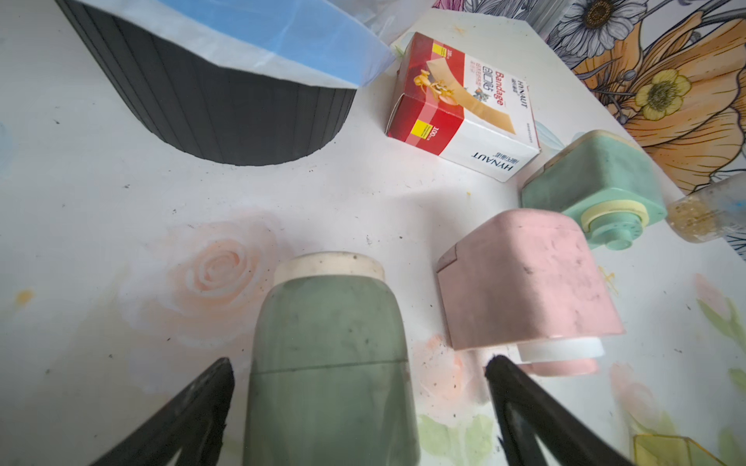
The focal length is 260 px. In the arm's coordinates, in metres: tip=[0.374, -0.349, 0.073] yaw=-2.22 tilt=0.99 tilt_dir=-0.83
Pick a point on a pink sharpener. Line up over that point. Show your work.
Pink sharpener: pixel (524, 293)
Spot straight below the gripper: (365, 373)
Gap right in the picture ~ 0.077 m
Gap up in the picture ~ 0.031 m
Picture right, in the arm's axes = (cos(yaw), sin(yaw)) = (cos(-2.22), sin(-2.22)) = (-0.605, -0.797)
Picture up, in the arm's axes = (-sin(yaw), cos(yaw)) = (0.797, -0.605)
Move = gap right * picture right + gap up * picture up = 0.077 * (-0.605, -0.797) + 0.031 * (0.797, -0.605) = (-0.022, -0.080) m
Goal = tip + move = (0.374, -0.349) + (-0.022, -0.080) = (0.352, -0.429) m
Length of the move = sqrt((-0.022)**2 + (-0.080)**2) = 0.083 m
Lined up before the move (within 0.02 m)? 0.083 >= 0.02, so no
